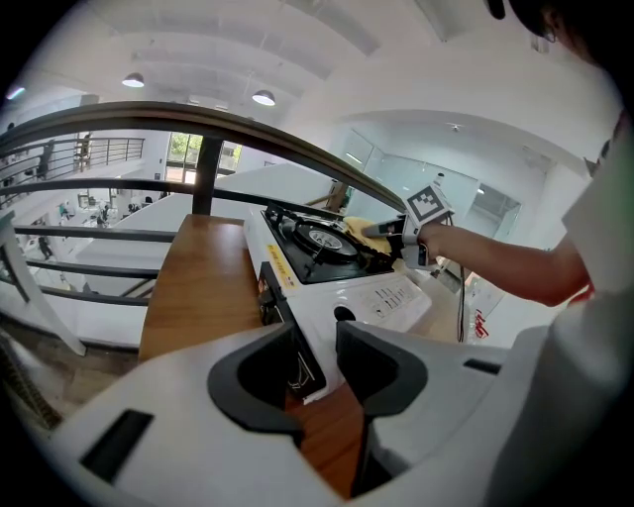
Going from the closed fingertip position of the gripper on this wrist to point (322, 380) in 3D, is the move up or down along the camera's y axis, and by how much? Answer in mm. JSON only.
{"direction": "down", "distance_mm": 38}

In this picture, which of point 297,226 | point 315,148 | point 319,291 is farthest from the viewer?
point 315,148

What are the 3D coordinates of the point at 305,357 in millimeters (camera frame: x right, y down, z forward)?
(-7, 78, 94)

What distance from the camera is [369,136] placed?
313.1cm

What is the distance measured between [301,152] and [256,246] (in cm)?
39.1

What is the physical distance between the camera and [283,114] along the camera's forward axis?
398.1 cm

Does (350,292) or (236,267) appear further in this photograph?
(236,267)

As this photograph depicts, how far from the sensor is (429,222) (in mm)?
227

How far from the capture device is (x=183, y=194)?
0.397m

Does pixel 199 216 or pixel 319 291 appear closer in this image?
pixel 319 291

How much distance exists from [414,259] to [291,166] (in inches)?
88.50

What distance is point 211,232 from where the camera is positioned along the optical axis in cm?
30.0

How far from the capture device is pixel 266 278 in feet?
0.490

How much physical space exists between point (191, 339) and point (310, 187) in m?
2.504

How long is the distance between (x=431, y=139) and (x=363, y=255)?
4.206 meters

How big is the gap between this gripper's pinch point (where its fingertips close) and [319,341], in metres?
0.018

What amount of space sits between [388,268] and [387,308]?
118 mm

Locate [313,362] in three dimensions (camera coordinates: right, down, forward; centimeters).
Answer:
(-0.1, 8.0, 9.1)

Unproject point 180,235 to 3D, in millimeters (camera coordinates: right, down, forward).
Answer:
(-282, -32, 251)

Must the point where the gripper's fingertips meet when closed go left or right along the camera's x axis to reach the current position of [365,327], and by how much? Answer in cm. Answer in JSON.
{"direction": "right", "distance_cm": 2.6}

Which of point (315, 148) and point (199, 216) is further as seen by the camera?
point (315, 148)

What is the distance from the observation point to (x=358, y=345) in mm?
78

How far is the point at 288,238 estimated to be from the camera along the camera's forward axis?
229 mm

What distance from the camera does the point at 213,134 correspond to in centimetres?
30.0

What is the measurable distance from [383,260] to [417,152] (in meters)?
4.260

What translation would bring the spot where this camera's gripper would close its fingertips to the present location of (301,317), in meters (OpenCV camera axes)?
(-0.019, 0.002, 0.007)

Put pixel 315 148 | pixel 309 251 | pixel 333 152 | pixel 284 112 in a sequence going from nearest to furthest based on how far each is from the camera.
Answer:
pixel 309 251 → pixel 315 148 → pixel 333 152 → pixel 284 112
